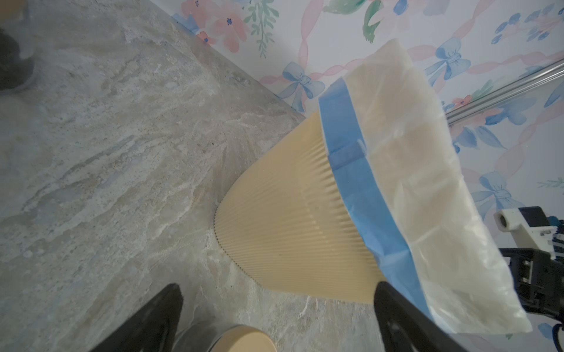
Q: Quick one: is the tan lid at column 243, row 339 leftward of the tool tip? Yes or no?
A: yes
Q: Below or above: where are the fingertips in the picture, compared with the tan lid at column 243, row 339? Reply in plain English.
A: The fingertips appear above the tan lid at column 243, row 339 in the picture.
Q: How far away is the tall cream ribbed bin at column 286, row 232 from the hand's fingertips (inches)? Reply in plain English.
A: Distance from the claw tips to the tall cream ribbed bin at column 286, row 232 is estimated at 4.5 inches.
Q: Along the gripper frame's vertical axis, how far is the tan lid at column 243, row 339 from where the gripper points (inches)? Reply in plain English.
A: The gripper's vertical error to the tan lid at column 243, row 339, expressed in its own frame, is 4.8 inches down.
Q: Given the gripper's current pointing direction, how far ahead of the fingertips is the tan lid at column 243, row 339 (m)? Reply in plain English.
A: To be level with the tan lid at column 243, row 339, the gripper must still advance 0.040 metres.
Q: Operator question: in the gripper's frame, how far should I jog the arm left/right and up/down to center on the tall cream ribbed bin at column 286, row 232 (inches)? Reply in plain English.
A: To center the tall cream ribbed bin at column 286, row 232 on the tool axis, the gripper moves 0.4 inches to the right and 2.1 inches down.
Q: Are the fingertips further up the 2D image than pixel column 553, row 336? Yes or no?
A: Yes.
